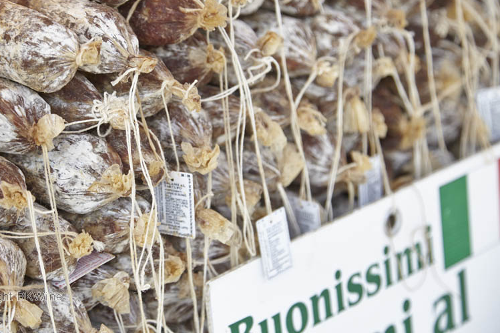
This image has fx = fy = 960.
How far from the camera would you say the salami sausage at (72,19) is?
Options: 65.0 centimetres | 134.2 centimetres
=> 65.0 centimetres
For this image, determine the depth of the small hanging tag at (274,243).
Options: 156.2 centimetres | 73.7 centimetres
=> 73.7 centimetres
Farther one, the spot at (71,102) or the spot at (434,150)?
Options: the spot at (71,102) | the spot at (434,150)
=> the spot at (434,150)
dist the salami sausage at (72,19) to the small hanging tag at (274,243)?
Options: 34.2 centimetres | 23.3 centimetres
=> 23.3 centimetres
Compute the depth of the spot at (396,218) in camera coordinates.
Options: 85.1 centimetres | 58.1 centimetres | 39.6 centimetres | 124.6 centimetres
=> 85.1 centimetres
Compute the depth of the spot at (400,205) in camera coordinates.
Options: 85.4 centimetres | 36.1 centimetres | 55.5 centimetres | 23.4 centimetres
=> 85.4 centimetres
